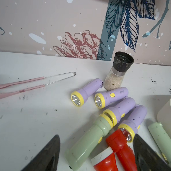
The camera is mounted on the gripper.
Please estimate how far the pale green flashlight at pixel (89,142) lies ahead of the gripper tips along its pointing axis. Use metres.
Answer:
0.068
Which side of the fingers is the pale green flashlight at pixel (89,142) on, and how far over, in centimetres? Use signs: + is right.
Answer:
-1.3
